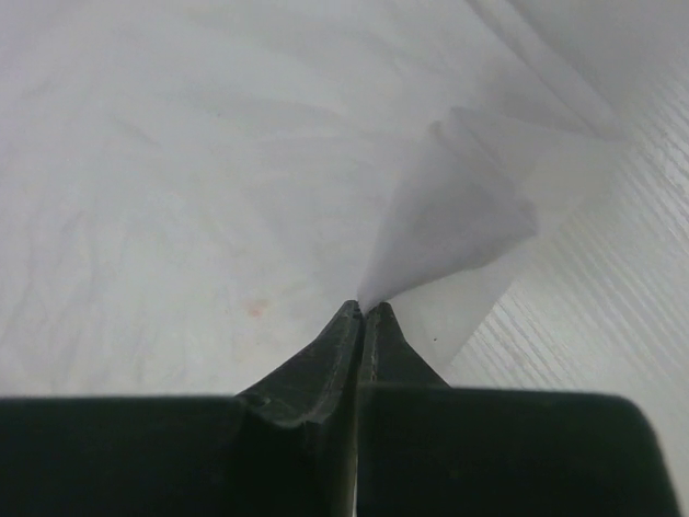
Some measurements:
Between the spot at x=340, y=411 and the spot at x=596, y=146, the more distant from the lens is the spot at x=596, y=146.
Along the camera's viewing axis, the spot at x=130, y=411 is 1.4 inches out.
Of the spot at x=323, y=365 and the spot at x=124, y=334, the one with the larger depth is the spot at x=124, y=334.
